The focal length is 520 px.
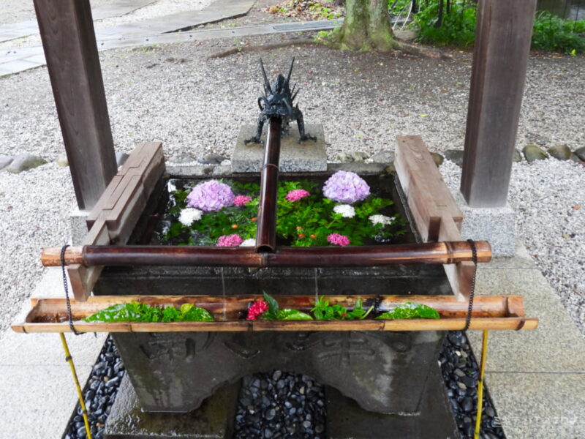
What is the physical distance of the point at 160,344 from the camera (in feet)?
6.95

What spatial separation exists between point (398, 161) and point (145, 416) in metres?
2.02

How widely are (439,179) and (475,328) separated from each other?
3.73 ft

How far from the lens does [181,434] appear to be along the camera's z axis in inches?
90.3

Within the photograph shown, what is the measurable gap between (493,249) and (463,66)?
5.12 meters

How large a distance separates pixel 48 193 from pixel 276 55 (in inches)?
199

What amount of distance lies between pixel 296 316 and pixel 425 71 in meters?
6.72

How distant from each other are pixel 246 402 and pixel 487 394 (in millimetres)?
1179

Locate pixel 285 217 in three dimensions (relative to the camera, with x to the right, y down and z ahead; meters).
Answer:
(-0.04, -0.01, 2.91)

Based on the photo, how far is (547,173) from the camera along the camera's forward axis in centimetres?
484

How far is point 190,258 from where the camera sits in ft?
6.16

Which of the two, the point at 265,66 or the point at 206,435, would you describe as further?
the point at 265,66

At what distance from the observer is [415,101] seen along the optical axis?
22.2 ft

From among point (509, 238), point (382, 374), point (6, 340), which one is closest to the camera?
point (382, 374)

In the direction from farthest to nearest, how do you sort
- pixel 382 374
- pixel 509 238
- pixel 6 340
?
pixel 509 238 → pixel 6 340 → pixel 382 374

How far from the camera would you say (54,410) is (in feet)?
8.23

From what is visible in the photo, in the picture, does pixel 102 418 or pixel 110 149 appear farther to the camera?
pixel 110 149

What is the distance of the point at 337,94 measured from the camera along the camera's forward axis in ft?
23.0

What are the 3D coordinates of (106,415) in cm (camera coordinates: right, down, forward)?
(-89, 94, 249)

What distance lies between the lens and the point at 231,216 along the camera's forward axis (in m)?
2.99

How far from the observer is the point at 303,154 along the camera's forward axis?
11.2 feet

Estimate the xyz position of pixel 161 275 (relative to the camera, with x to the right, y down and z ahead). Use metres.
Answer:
(-0.56, 0.24, 2.24)

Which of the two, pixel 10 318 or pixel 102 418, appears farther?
pixel 10 318
